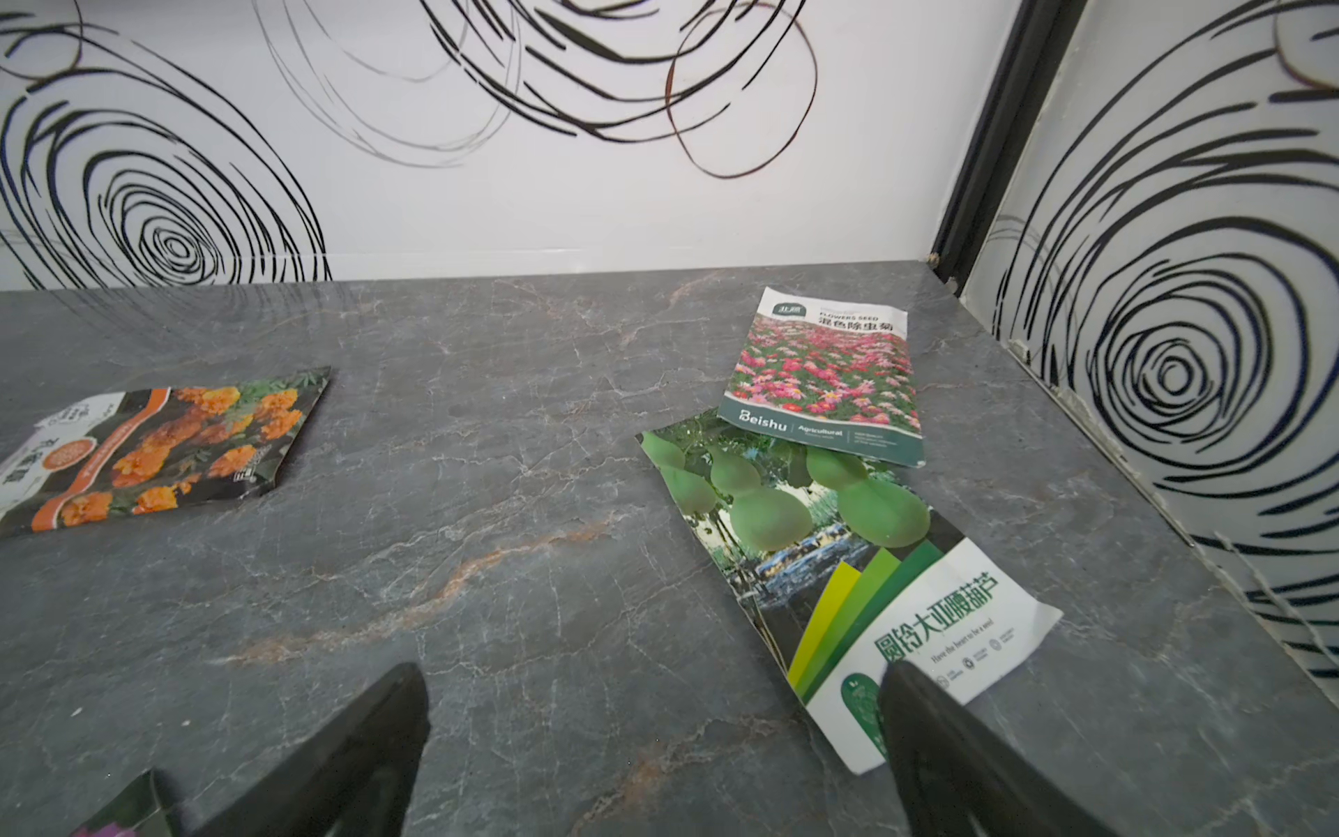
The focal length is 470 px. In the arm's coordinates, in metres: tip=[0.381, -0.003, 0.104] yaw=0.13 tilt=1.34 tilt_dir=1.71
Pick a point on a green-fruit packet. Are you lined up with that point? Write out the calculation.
Green-fruit packet: at (820, 536)
Spot straight below the gripper: (670, 816)
Error right in the image ≈ 0.073 m
Error up in the image ≈ 0.098 m
Image right, in the arm's axes = (cos(yaw), sin(yaw)) = (cos(0.13), sin(0.13)) = (0.992, 0.130)
Image up, in the arm's axes = (-sin(yaw), cos(yaw)) = (-0.130, 0.992)
Move = error right * image right + error up * image up = 0.073 * (0.992, 0.130) + 0.098 * (-0.130, 0.992) = (0.060, 0.107) m
Target = tip + move = (0.381, -0.003) + (0.060, 0.107) = (0.441, 0.104) m
Distance to move = sqrt(0.060^2 + 0.107^2) = 0.123 m
Lined up (within 0.02 m)? 0.123 >= 0.02, so no
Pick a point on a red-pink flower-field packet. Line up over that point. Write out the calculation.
Red-pink flower-field packet: at (825, 376)
Spot straight below the gripper: (670, 816)
Error right in the image ≈ 0.104 m
Error up in the image ≈ 0.210 m
Image right, in the arm's axes = (cos(yaw), sin(yaw)) = (cos(0.13), sin(0.13)) = (0.992, 0.130)
Image up, in the arm's axes = (-sin(yaw), cos(yaw)) = (-0.130, 0.992)
Move = error right * image right + error up * image up = 0.104 * (0.992, 0.130) + 0.210 * (-0.130, 0.992) = (0.076, 0.222) m
Target = tip + move = (0.381, -0.003) + (0.076, 0.222) = (0.457, 0.219) m
Distance to move = sqrt(0.076^2 + 0.222^2) = 0.235 m
Already lined up (within 0.02 m)? 0.235 >= 0.02, so no
